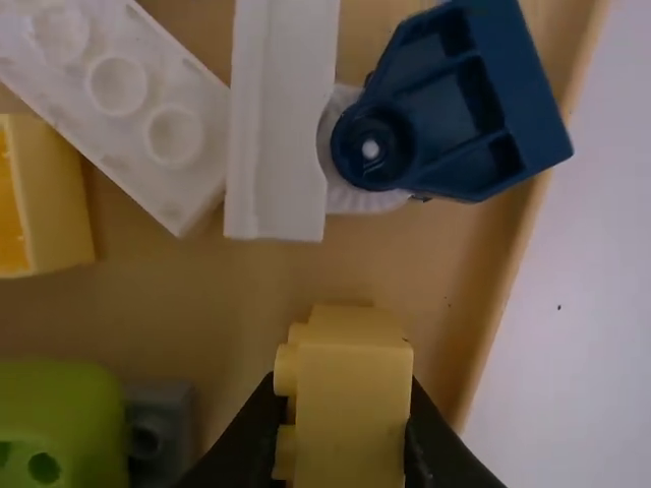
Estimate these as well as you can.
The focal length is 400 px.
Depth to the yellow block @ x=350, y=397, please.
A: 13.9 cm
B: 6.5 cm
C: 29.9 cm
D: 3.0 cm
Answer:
B
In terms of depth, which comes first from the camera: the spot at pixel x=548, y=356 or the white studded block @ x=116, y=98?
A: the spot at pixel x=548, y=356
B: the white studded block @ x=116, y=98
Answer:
B
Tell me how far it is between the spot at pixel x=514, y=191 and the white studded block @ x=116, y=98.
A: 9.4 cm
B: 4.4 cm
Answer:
A
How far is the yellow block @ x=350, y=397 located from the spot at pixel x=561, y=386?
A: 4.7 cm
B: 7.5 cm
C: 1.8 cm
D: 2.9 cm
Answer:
B
